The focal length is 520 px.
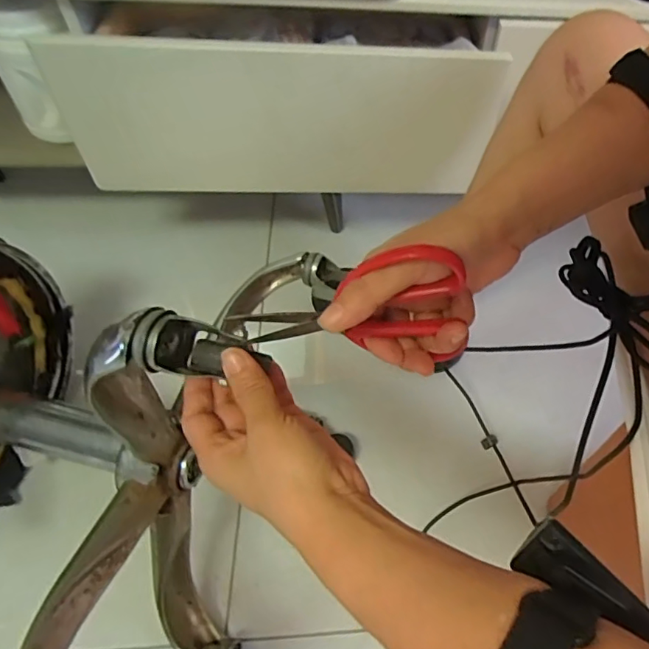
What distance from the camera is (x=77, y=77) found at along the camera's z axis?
61.4 centimetres

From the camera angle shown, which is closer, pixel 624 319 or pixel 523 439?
pixel 624 319

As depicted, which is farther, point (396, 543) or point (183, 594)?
point (183, 594)

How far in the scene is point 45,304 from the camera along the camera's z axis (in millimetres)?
677

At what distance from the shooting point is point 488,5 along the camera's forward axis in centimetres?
58.4

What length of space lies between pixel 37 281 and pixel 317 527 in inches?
21.09

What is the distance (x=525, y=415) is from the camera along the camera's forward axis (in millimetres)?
704

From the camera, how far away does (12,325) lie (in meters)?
0.622

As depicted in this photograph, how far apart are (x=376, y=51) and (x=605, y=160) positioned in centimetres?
38.0

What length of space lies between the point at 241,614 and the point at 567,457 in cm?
44.0

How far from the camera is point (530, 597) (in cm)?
21.4

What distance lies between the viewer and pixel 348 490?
27.9 centimetres

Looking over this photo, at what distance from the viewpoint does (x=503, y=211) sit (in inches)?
10.48

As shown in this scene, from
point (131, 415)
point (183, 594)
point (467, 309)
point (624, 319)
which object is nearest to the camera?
point (467, 309)

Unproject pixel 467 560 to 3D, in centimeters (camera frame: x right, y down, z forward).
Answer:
(6.7, 10.7, 23.9)

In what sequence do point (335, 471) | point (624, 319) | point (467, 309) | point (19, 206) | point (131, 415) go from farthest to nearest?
point (19, 206)
point (131, 415)
point (624, 319)
point (467, 309)
point (335, 471)

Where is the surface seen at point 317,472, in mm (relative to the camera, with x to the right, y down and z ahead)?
(-1, 74, 276)

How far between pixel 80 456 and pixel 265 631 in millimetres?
274

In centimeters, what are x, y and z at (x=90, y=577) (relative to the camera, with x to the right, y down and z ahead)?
(-17.0, 18.8, 44.0)

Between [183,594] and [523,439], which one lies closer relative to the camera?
[183,594]

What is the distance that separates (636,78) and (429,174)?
1.479ft

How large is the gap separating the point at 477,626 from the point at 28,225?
0.953 m

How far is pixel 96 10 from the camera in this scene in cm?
64.1
